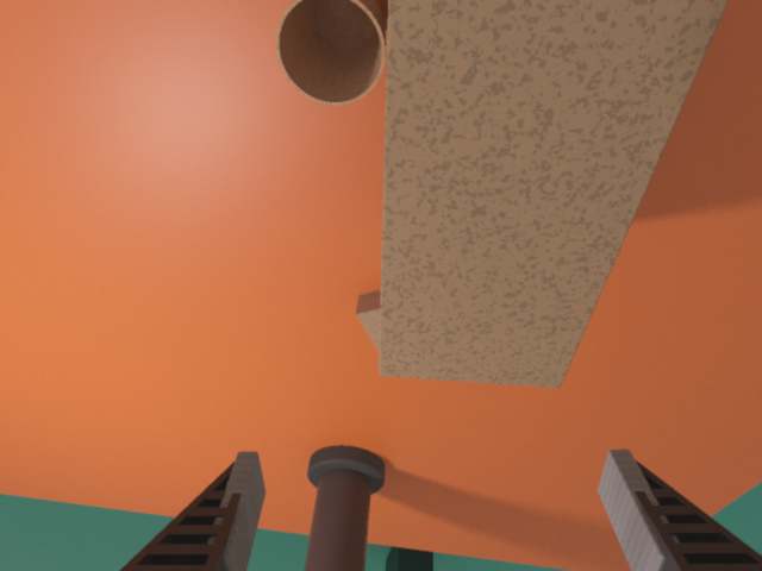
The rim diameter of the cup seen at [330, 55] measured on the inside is 0.045 meters.
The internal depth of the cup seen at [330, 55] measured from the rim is 0.053 meters.
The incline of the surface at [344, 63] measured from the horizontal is 80°.
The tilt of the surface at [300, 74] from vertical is 4°.
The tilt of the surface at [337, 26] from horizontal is 0°.
